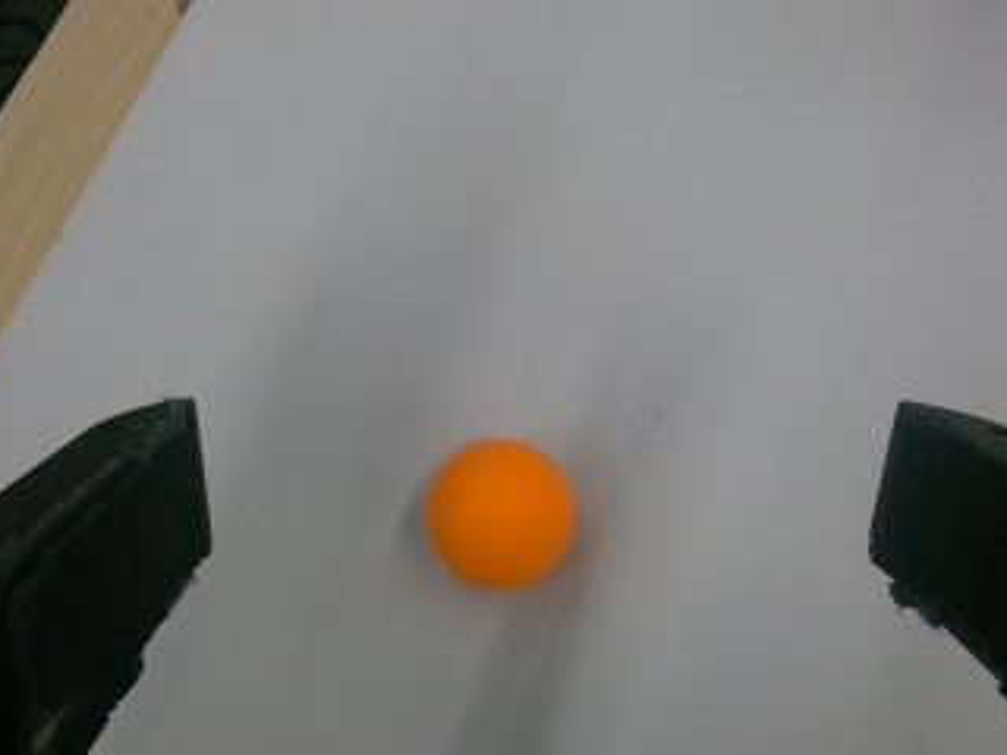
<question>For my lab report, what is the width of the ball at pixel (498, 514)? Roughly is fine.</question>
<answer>4cm</answer>
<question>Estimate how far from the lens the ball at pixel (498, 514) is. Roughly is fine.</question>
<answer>18cm</answer>
